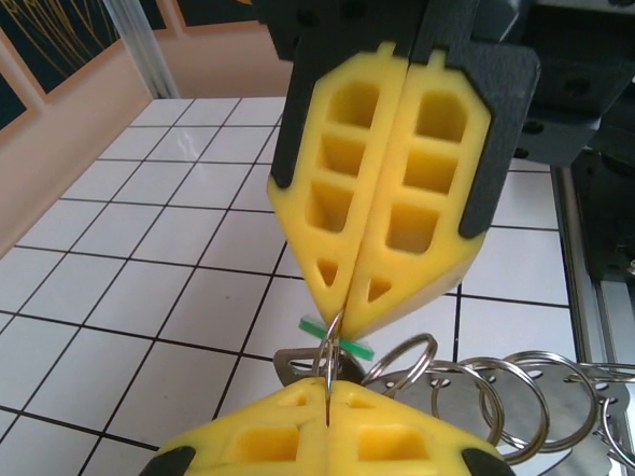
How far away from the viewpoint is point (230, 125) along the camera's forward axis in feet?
2.390

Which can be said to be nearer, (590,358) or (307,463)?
(307,463)

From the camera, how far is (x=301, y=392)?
0.083 m

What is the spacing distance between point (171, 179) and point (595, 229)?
55.7 centimetres

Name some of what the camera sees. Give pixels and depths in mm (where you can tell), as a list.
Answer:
- grey key (297,365)
- green tag (348,343): 102 mm

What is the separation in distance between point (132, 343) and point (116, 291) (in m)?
0.086

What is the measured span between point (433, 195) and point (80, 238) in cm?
60.7

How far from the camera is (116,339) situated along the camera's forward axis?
0.455 m

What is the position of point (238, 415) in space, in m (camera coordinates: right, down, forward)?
(-0.014, 0.031, 0.074)

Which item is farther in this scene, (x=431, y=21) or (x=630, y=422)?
(x=630, y=422)

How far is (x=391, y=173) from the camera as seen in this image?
0.308ft

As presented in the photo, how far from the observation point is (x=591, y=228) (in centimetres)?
43.5

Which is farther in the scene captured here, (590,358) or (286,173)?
(590,358)

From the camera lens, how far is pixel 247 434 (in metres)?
0.071

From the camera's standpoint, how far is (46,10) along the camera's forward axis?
66.0cm

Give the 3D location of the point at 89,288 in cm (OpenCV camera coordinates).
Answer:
(-27.7, 6.1, 51.5)

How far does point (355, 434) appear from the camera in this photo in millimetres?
69

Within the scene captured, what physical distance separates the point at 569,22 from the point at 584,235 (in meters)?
0.395
